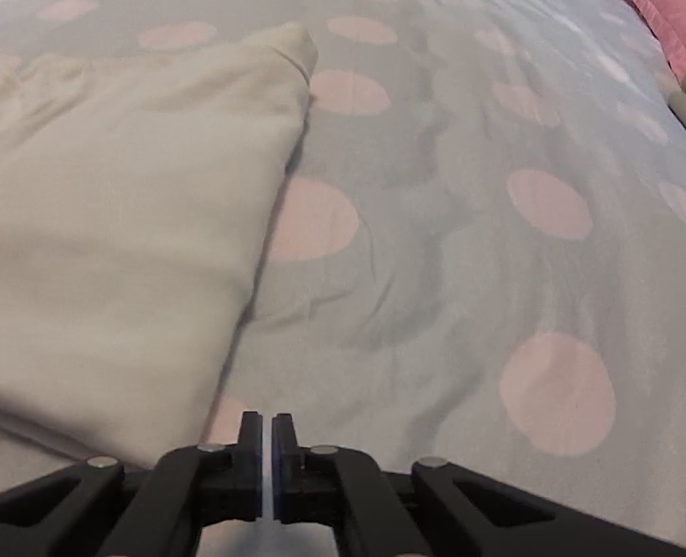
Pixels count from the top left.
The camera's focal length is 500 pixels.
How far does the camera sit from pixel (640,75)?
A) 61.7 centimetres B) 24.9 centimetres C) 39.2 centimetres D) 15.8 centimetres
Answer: A)
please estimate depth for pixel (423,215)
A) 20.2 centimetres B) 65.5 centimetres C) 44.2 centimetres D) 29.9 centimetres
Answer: D)
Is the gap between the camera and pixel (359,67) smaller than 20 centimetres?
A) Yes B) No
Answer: B)
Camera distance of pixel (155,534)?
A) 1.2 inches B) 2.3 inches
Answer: B)
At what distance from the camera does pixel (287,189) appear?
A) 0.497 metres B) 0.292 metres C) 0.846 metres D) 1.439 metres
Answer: B)
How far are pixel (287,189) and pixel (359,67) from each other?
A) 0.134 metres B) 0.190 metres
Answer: B)
